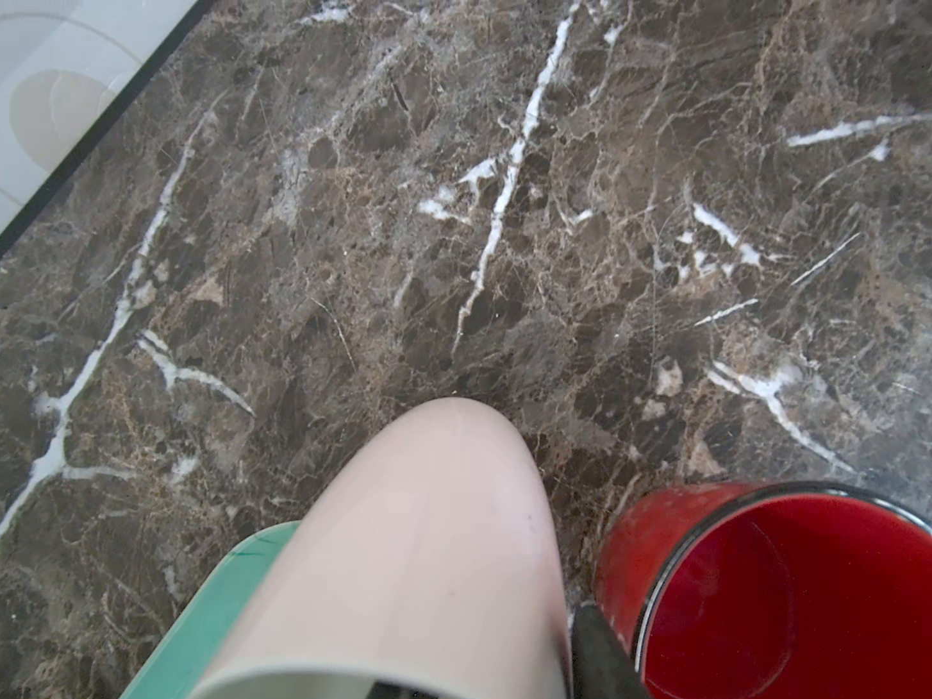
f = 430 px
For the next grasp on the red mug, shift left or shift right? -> I'm going with right.
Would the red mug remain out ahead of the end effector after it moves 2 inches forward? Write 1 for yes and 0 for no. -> 0
